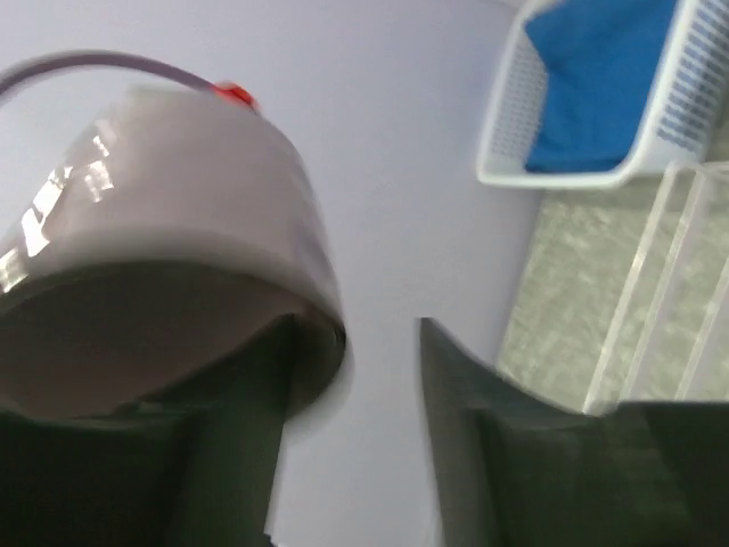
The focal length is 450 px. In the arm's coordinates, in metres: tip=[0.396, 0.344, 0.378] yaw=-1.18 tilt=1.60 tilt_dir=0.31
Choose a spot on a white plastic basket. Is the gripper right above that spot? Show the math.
White plastic basket: at (685, 103)
Spot straight below the gripper: right of the image
Offset right in the image ≈ 0.029 m (measured parallel to the ground, though from here the point appears left of the landing spot)
Offset up in the image ≈ 0.296 m
Image right, in the arm's axes = (cos(yaw), sin(yaw)) = (cos(-1.18), sin(-1.18)) = (0.381, -0.925)
Image up, in the arm's axes = (-sin(yaw), cos(yaw)) = (0.925, 0.381)
Move = offset right · image right + offset up · image up = 0.029 · (0.381, -0.925) + 0.296 · (0.925, 0.381) = (0.285, 0.086) m
Target = tip + move = (0.396, 0.344) + (0.285, 0.086) = (0.681, 0.430) m
Distance to move = √(0.285² + 0.086²) = 0.298 m
Lined up (within 0.02 m)? 0.298 ≥ 0.02, so no
